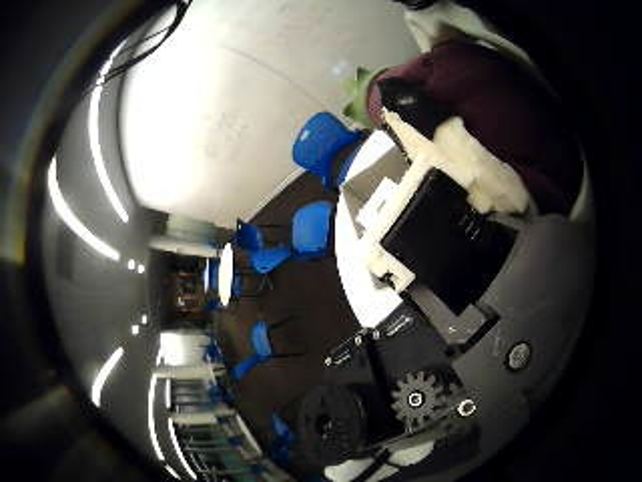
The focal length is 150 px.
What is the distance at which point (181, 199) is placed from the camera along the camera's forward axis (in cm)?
240.1

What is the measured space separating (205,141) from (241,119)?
24.45 inches

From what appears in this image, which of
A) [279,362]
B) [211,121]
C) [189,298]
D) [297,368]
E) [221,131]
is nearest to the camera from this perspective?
[211,121]

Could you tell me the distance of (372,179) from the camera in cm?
45.7

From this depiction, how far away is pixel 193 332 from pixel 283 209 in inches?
269.62

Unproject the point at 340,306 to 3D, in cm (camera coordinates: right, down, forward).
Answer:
(22.1, 71.3, 149.0)

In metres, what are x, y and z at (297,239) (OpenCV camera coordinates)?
(-0.185, 0.019, 1.332)

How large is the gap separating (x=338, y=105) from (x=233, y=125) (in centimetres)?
123.2

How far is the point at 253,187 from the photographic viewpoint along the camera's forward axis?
259.8 cm

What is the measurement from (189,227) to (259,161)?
3416mm

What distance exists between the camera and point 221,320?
174.36 inches

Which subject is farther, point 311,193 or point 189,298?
point 189,298

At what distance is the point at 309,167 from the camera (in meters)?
1.02

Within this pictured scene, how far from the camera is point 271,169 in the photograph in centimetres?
224.6

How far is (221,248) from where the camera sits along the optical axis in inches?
181.22

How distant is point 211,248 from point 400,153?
5830 mm

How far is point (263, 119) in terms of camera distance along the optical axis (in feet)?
4.59

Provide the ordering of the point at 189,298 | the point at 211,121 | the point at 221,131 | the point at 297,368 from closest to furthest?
1. the point at 211,121
2. the point at 221,131
3. the point at 297,368
4. the point at 189,298

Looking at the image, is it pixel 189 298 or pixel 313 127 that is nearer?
pixel 313 127

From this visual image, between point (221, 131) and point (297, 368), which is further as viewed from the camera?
point (297, 368)

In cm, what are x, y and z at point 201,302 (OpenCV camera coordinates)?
(-528.4, 290.7, 541.1)

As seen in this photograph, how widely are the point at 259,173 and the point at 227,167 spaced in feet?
1.74

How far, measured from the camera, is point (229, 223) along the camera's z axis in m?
3.75
